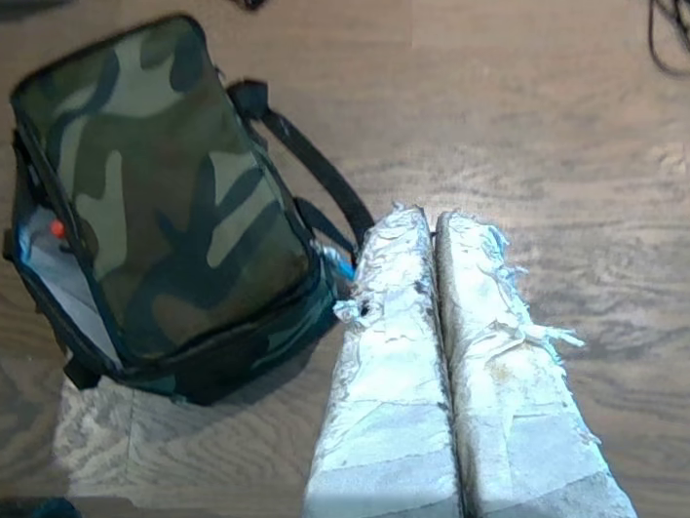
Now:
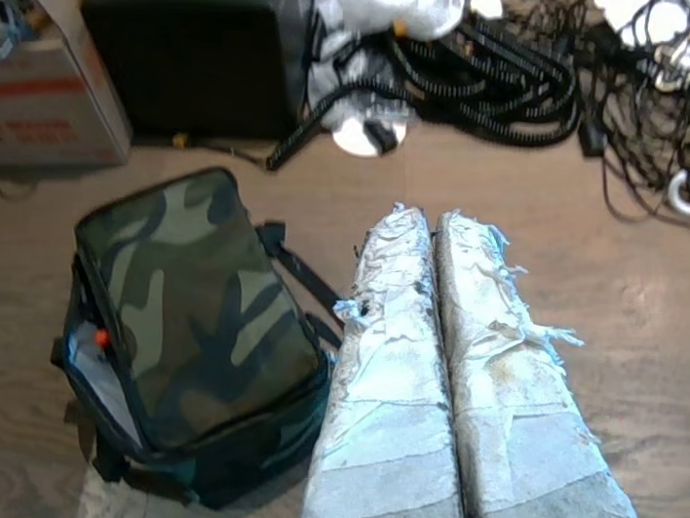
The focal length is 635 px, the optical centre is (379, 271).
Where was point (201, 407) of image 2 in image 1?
[177, 314]
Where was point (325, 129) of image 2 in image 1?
out of view
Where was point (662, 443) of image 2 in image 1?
[689, 335]
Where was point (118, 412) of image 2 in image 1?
[84, 318]
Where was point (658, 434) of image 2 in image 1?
[686, 326]
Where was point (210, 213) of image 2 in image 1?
[174, 76]
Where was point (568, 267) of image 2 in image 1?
[600, 132]
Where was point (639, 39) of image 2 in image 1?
out of view
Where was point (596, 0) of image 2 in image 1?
out of view
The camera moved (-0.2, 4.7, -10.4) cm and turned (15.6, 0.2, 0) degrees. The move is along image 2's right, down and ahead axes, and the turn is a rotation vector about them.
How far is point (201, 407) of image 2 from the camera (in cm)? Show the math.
Same point in image 1: (177, 314)
Lens distortion: small
With the camera's turn undone = (177, 314) rotated by (-15.6, -0.2, 0) degrees = (163, 496)
Parallax in y = 496 - 407 = 89 px
Pixels from centre = 496 - 271 = 225 px
Depth = (focal length * move down - pixels from centre * move ahead) / parallax = (635 * 4.7 - 225 * (-10.4)) / 89 = (2984.5 - (-2340)) / 89 = 5324.5 / 89 = 59.8 cm
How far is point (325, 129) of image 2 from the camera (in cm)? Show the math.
Same point in image 1: out of view, so can't triangulate
Estimated depth ~ 99.0 cm
